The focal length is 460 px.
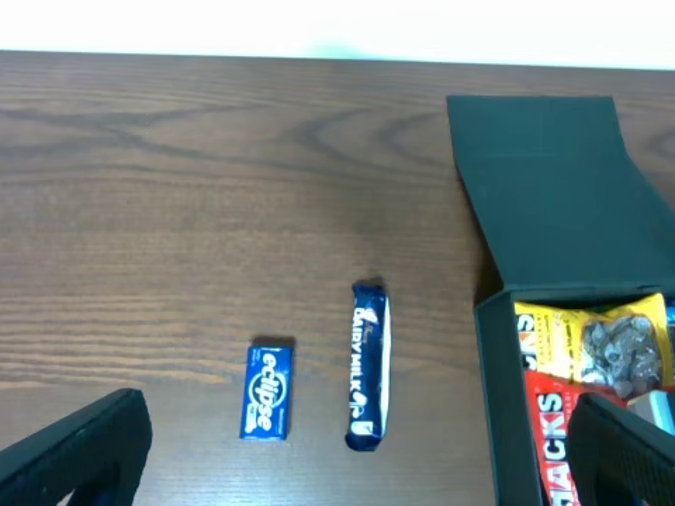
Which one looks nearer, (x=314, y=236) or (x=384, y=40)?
(x=314, y=236)

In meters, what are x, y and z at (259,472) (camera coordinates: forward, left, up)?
(0.395, 0.067, -0.190)

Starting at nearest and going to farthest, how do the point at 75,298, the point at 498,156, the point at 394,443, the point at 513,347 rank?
the point at 513,347 → the point at 394,443 → the point at 75,298 → the point at 498,156

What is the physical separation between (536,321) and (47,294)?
44.5 centimetres

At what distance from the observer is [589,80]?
0.528 meters

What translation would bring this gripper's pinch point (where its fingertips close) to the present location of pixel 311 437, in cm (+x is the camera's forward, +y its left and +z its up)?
(30.9, 2.5, -13.0)

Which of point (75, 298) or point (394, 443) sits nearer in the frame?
point (394, 443)

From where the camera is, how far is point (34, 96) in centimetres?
49.3

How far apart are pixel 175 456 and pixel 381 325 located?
8.31 inches

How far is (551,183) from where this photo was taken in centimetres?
46.0

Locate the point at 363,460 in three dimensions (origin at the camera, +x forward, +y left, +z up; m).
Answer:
(0.400, -0.023, -0.183)

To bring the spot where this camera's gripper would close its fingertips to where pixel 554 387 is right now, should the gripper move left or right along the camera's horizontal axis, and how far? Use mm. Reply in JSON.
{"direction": "right", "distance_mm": 176}

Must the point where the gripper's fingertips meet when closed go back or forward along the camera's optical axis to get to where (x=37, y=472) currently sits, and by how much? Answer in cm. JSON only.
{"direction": "back", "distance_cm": 2.9}

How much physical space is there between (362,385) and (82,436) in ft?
1.099

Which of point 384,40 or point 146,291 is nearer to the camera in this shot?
point 146,291

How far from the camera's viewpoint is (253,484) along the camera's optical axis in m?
0.392

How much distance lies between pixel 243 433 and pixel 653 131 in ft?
1.793

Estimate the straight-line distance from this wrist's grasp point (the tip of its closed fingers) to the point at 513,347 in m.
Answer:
0.302

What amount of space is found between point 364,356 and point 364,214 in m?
0.146

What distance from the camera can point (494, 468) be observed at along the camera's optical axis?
15.80 inches

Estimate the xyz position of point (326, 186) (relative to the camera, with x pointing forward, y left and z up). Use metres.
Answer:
(0.475, 0.010, 0.069)

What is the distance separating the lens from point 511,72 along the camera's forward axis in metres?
0.527

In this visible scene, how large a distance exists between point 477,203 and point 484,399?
0.185 metres

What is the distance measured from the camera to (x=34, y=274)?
0.437 m

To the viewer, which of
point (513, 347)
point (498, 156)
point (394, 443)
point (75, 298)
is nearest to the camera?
point (513, 347)

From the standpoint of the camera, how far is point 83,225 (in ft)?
1.488

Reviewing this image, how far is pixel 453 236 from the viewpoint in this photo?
0.464 meters
